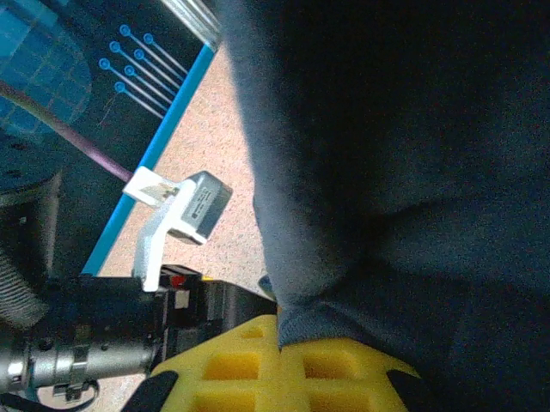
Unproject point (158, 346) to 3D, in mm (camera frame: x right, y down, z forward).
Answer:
(-64, 74, 181)

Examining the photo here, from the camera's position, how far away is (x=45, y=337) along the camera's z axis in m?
0.160

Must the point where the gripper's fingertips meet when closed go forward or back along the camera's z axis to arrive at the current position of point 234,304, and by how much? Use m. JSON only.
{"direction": "forward", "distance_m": 0.099}

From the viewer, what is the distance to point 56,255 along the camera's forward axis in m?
0.572

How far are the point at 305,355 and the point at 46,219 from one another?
0.123 meters

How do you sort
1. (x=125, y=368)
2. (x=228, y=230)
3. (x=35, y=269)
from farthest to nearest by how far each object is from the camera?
(x=228, y=230) → (x=125, y=368) → (x=35, y=269)

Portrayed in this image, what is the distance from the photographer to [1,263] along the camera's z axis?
0.126 metres

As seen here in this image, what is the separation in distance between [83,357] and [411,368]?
16.5cm

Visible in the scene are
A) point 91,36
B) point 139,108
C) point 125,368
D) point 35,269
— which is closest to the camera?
point 35,269

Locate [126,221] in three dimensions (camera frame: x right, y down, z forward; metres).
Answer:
(-0.250, 0.021, 0.561)

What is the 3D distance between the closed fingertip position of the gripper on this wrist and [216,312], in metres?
0.106

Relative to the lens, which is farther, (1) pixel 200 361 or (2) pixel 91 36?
(2) pixel 91 36

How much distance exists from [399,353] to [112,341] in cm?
15.5

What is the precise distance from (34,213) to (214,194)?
104mm

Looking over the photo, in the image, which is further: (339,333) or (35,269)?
(35,269)

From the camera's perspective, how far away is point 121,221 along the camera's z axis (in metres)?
0.597

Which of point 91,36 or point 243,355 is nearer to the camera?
point 243,355

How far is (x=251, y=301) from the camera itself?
197 mm

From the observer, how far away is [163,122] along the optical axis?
0.660 m

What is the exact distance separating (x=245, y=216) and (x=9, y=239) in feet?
0.883

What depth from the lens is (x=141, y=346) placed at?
17.8cm

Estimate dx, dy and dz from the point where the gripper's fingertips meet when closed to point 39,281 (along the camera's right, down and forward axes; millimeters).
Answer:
(-106, -3, 54)

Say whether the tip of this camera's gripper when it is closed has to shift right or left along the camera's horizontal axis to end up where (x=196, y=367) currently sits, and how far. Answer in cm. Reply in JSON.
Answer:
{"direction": "left", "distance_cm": 1.7}

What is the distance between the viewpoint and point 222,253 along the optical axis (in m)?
0.383

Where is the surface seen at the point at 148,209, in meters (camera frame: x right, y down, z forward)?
(-0.204, -0.001, 0.535)

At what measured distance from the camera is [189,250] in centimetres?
42.3

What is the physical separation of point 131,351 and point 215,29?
0.678 meters
